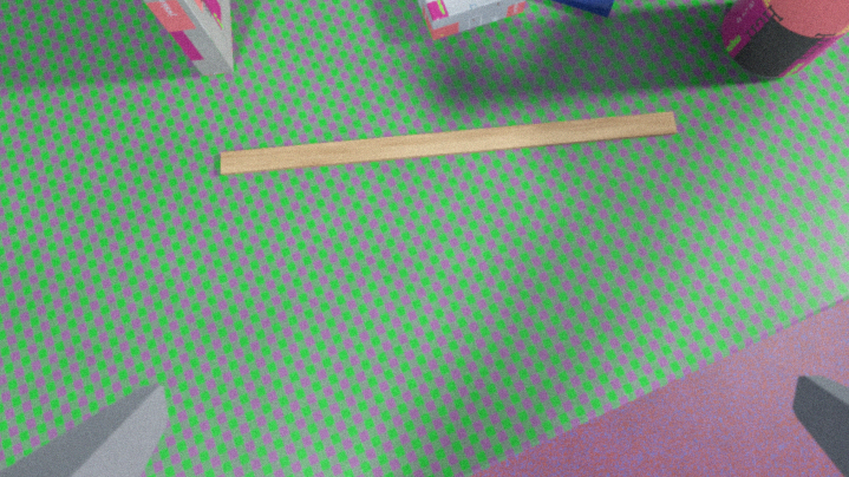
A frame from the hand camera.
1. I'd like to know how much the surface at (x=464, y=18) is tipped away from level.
90 degrees
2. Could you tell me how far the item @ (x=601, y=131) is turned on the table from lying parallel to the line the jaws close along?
4 degrees
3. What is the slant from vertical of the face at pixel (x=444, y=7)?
90 degrees
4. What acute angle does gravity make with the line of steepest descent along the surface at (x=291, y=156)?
90 degrees
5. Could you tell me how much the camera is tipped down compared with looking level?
77 degrees
